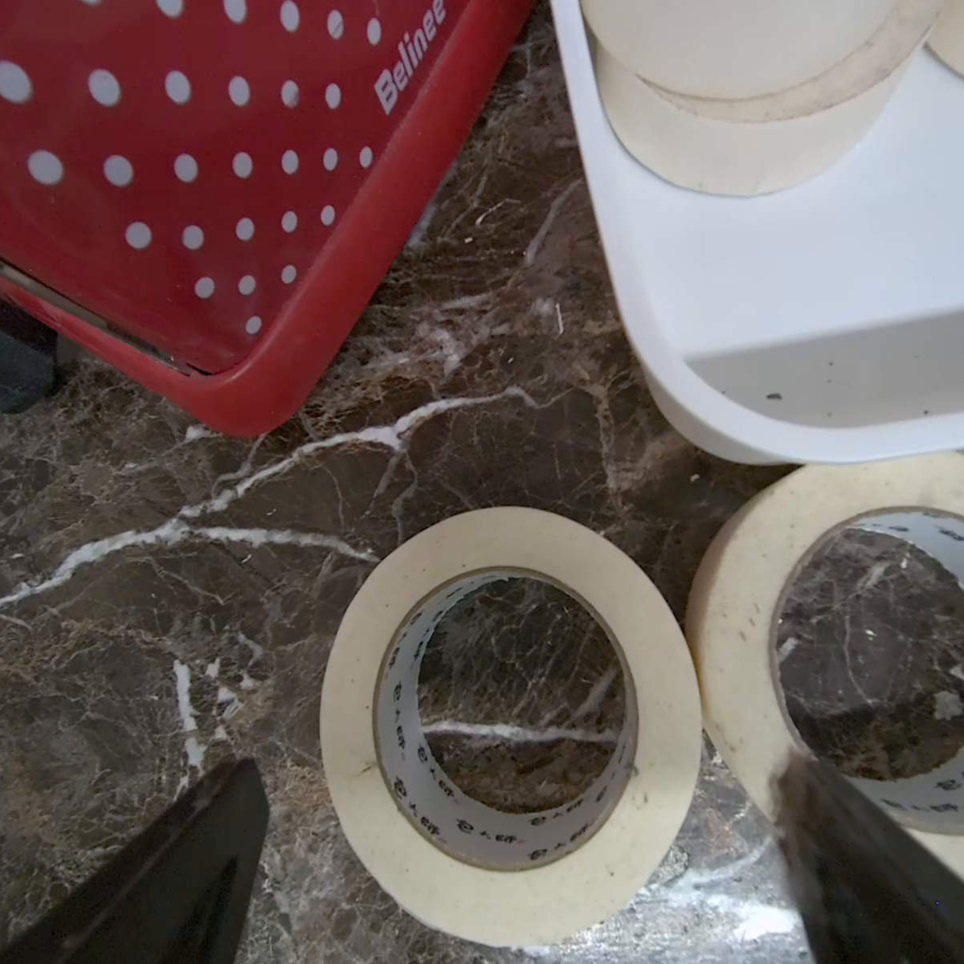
**Question:** In the gripper's camera frame: up or down to point at the red perforated toaster at (130, 168)?
**Answer:** Up

**Question:** Sideways, where's the red perforated toaster at (130, 168) compared to the fingertips in centimetres?
**Answer:** Left 9.4 centimeters

